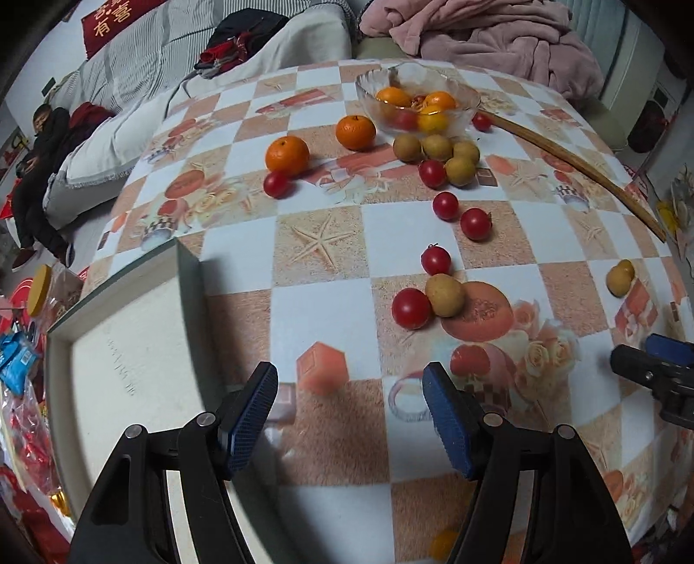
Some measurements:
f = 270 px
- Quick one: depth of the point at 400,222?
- approx. 0.188 m
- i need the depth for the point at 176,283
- approx. 0.180 m
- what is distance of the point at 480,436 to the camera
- approx. 0.068 m
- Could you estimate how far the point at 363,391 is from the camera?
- approx. 0.145 m
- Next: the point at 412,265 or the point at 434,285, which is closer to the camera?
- the point at 434,285
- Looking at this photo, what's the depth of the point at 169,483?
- approx. 0.117 m
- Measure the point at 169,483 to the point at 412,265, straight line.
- approx. 0.228 m
